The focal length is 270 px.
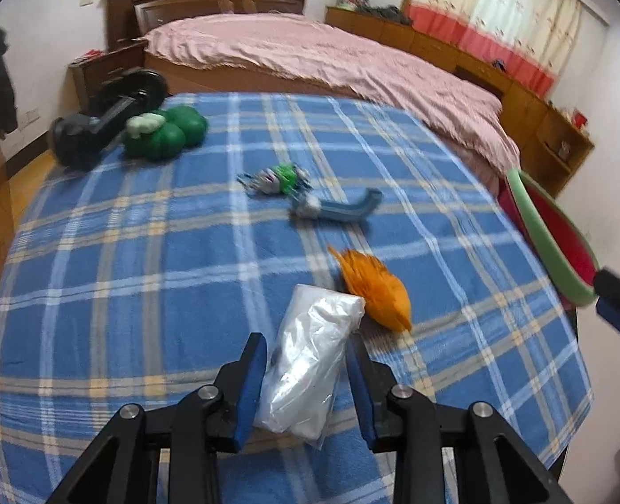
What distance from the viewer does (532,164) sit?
181.6 cm

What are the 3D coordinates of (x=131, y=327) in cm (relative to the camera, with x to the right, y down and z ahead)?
(-10.7, 4.3, 13.4)

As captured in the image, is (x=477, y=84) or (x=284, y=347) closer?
(x=284, y=347)

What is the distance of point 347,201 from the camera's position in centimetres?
23.4

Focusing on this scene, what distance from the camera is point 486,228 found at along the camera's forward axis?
0.258m

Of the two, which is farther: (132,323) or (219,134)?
(219,134)

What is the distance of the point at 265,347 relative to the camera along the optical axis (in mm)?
114

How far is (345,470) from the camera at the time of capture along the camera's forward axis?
4.21 inches

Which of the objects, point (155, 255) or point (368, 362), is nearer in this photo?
point (368, 362)

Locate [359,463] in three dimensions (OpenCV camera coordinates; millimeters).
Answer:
(27, 111, 110)

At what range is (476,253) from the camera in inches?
8.92

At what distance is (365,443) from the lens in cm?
11.8

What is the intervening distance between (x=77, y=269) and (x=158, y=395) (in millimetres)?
116

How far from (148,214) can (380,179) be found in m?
0.219

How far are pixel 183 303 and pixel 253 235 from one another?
7.0cm

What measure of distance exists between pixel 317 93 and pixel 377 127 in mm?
583

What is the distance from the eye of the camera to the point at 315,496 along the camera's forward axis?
0.095 meters

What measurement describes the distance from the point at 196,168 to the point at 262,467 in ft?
0.785

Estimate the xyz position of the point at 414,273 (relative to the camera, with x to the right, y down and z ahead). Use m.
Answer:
(0.080, 0.015, 0.197)

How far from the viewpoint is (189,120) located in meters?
0.242

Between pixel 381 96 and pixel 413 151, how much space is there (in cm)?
54.9

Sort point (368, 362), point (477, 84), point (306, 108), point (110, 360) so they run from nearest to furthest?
1. point (368, 362)
2. point (110, 360)
3. point (306, 108)
4. point (477, 84)

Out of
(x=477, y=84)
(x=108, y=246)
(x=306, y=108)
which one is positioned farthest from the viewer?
(x=477, y=84)
